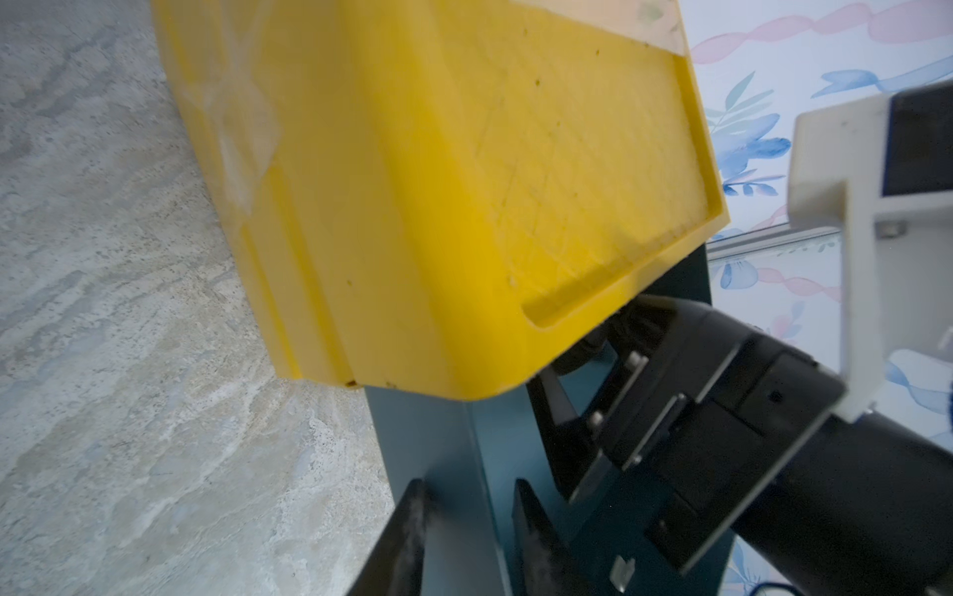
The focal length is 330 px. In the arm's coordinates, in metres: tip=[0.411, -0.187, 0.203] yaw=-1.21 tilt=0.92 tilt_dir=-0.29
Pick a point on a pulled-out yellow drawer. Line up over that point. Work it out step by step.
Pulled-out yellow drawer: pixel (458, 164)
Going straight down, the gripper lands at: (308, 424)
Error right in the image ≈ -0.034 m (measured in the arm's xy plane; from this camera angle, the point appears right of the landing spot)
Error up in the image ≈ 0.064 m
Image right, in the arm's axes = (cos(yaw), sin(yaw)) = (cos(-1.21), sin(-1.21)) = (0.353, -0.936)
Image up, in the arm's axes = (-sin(yaw), cos(yaw)) = (0.936, 0.353)
Move = error right * image right + error up * image up = -0.034 * (0.353, -0.936) + 0.064 * (0.936, 0.353) = (0.048, 0.054) m
Goal = tip + move = (0.411, -0.187) + (0.048, 0.054) = (0.459, -0.133) m
Length of the move = sqrt(0.048^2 + 0.054^2) = 0.072 m
Lined up already (within 0.02 m)? 0.072 >= 0.02, so no
